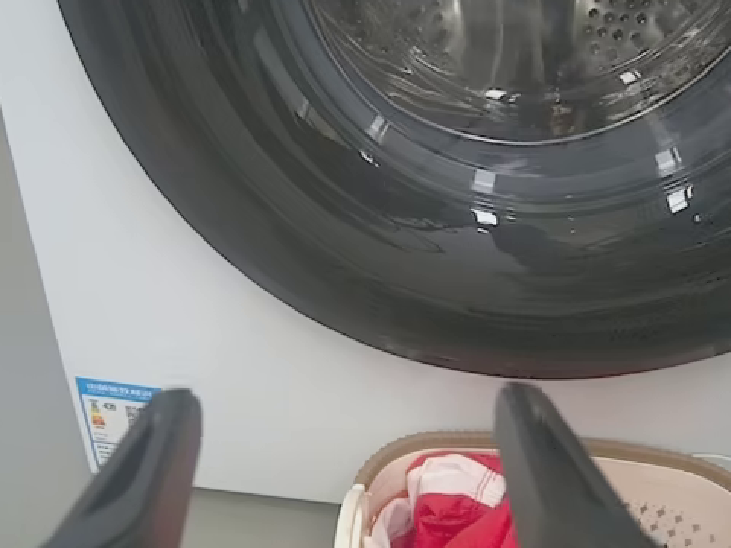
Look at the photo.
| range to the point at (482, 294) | 17.1 inches |
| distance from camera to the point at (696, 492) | 20.7 inches |
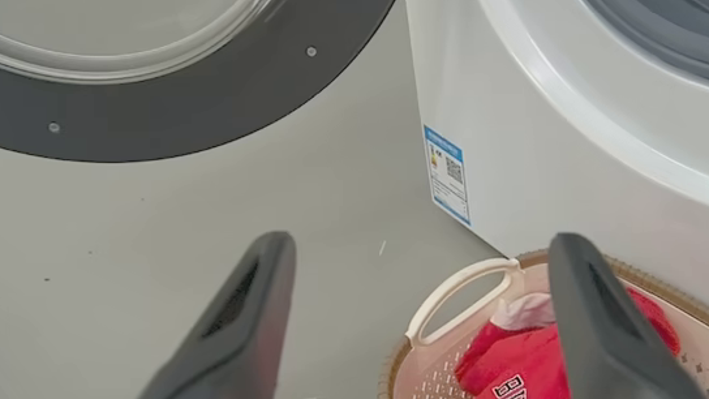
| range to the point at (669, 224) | 17.9 inches |
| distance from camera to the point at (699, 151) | 16.6 inches |
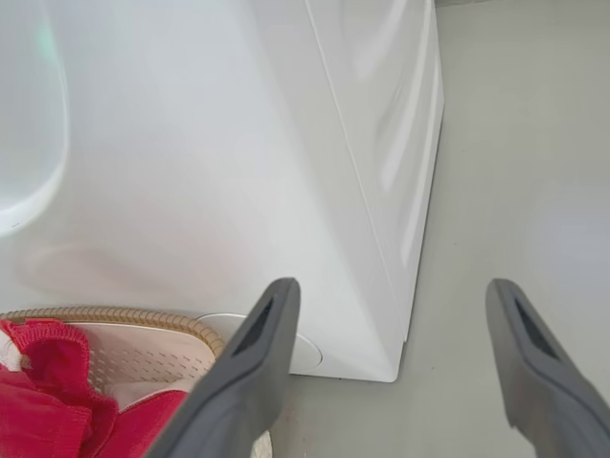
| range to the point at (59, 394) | 15.6 inches |
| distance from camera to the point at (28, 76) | 9.8 inches |
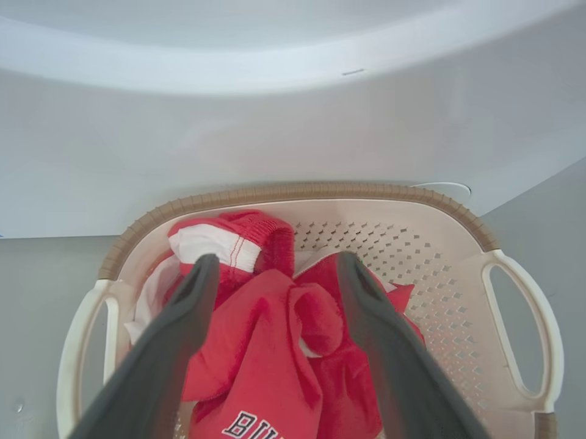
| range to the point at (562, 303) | 15.6 inches |
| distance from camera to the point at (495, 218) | 16.9 inches |
